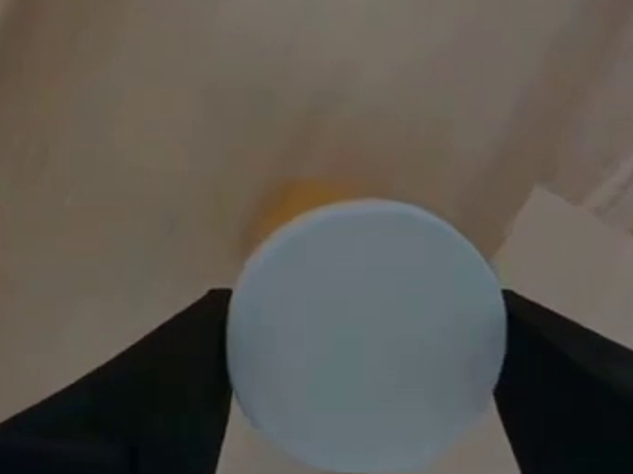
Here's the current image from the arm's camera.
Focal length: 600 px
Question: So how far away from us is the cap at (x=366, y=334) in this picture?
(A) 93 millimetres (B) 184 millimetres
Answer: A

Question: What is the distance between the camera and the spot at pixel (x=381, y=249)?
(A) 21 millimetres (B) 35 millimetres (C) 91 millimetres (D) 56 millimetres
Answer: C

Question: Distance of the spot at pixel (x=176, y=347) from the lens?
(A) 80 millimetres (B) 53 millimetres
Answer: A

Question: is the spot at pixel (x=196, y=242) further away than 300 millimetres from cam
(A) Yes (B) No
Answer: B

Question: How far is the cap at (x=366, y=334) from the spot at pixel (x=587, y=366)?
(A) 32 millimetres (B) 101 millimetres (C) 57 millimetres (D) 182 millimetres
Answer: A

